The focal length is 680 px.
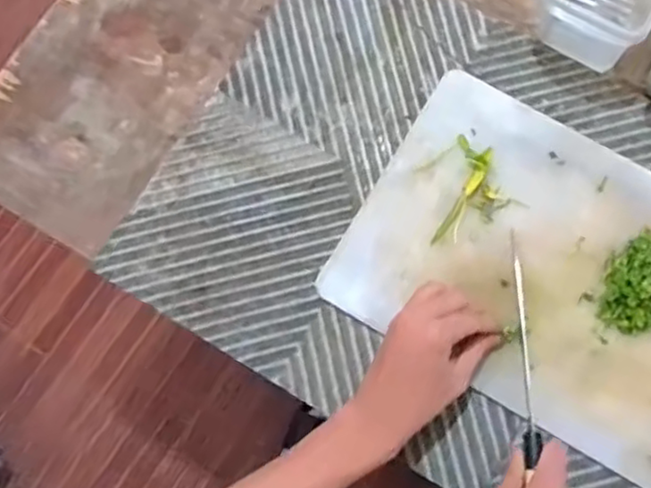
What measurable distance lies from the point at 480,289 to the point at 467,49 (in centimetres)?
23.4

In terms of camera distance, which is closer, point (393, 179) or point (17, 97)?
point (393, 179)

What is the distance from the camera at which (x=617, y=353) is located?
0.558 meters

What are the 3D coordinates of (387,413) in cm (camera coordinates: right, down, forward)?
(4.9, 12.5, 50.4)

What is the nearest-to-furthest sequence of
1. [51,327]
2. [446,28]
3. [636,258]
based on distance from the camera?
[636,258], [446,28], [51,327]

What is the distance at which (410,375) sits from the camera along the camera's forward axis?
50.6 centimetres

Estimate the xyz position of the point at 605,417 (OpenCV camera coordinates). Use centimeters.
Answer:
(23.8, 14.7, 54.9)

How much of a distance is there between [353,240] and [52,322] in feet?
3.939

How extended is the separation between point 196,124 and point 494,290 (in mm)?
321

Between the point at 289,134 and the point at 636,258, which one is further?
the point at 289,134

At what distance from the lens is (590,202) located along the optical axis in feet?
1.901

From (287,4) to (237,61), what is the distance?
2.97 inches

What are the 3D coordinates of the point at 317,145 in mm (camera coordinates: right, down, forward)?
(-4, -93, 637)

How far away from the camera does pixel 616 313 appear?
0.553 meters

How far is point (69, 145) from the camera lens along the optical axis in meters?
0.686

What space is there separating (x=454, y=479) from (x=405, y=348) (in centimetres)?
14.0

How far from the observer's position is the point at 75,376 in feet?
5.163

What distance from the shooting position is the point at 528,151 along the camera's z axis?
0.602m

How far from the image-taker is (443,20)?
25.37 inches

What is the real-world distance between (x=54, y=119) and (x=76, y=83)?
4.2 cm

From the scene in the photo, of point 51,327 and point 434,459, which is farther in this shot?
point 51,327

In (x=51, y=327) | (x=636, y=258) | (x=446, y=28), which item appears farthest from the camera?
(x=51, y=327)

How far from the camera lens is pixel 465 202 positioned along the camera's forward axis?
1.962 ft
